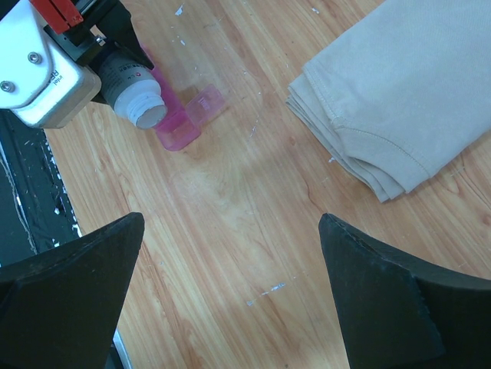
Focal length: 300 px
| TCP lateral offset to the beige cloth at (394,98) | right 13.8 cm |
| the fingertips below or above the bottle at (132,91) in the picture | below |
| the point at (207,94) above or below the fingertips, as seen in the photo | above |
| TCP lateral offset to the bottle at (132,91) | left 9.4 cm |
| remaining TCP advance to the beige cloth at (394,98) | 14.1 cm |
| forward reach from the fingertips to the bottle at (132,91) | 15.4 cm |
